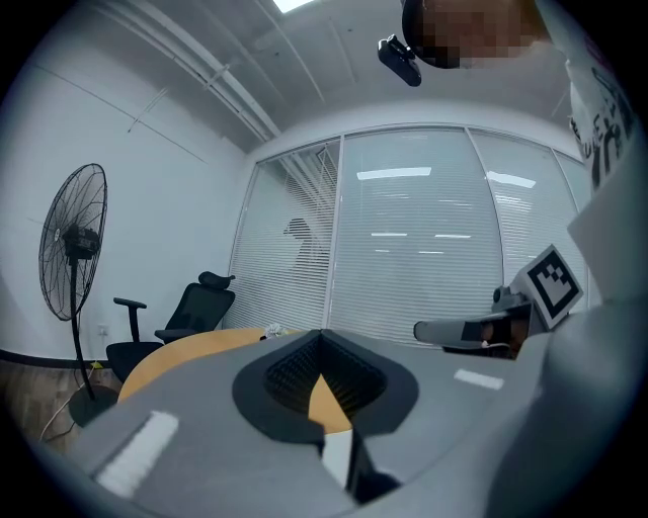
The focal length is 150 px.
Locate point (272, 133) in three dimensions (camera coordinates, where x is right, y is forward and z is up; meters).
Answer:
(-0.595, 1.588, 1.565)

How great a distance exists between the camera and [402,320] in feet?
2.575

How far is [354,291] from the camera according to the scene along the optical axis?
94.1cm

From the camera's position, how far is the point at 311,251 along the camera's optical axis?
3.680 feet

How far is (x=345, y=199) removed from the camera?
109.8cm

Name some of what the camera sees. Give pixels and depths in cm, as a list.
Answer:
- tabletop [193, 349]: 42.8 cm

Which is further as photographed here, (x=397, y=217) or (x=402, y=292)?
(x=397, y=217)

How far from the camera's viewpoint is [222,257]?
1445 mm

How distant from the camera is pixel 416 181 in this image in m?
0.905

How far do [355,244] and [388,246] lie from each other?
21.2 cm

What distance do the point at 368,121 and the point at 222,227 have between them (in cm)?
185.4

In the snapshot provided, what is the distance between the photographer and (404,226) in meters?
0.893

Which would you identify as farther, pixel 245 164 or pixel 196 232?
pixel 245 164

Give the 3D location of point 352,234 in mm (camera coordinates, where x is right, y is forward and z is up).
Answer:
(229, 1025, 145)

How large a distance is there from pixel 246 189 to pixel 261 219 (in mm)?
534

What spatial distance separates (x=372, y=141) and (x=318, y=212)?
0.820m

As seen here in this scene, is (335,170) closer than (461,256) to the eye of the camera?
No

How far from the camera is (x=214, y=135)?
1294mm
